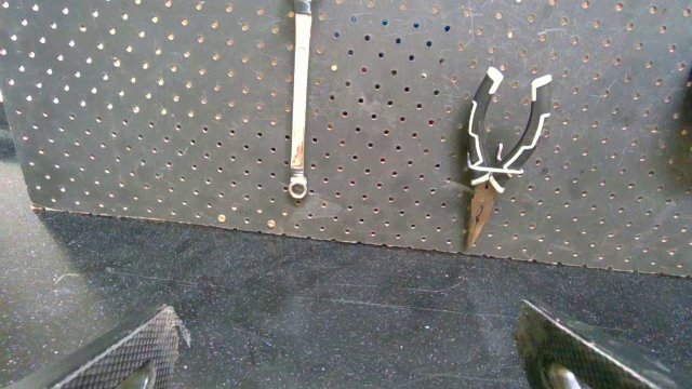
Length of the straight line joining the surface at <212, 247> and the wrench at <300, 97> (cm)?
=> 16.7 centimetres
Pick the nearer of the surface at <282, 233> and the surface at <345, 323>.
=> The surface at <345, 323>
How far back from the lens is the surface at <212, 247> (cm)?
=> 34.1 centimetres
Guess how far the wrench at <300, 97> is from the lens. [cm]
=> 31.0 centimetres
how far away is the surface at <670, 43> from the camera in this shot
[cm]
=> 27.8 centimetres
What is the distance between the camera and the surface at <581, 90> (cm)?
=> 29.5 centimetres
